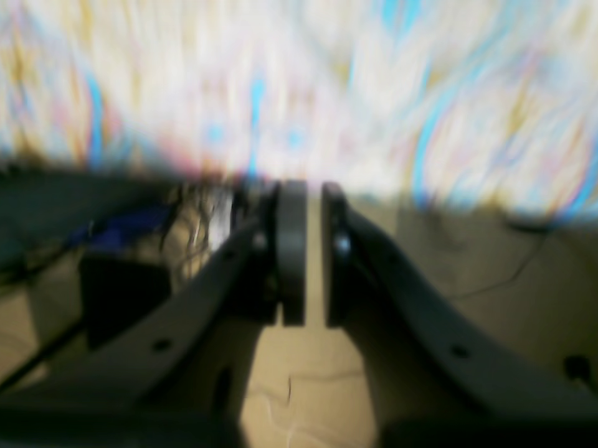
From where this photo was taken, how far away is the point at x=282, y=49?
Around 15.9 centimeters
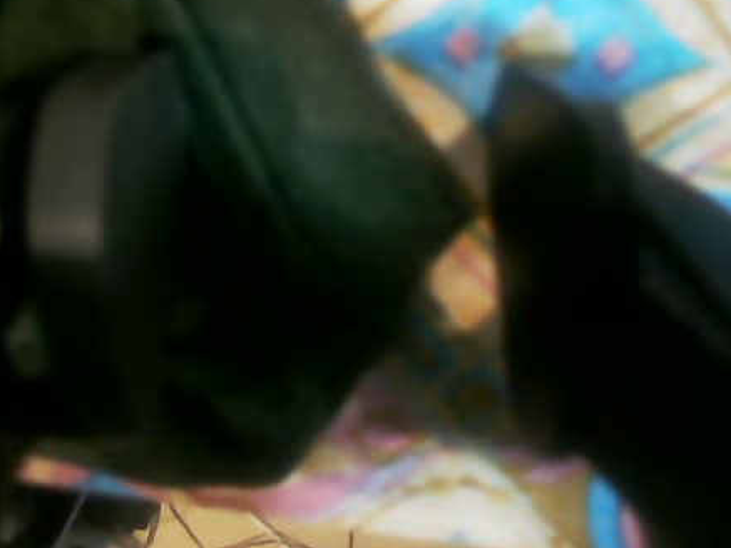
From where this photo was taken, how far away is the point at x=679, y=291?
Around 7.8 centimeters
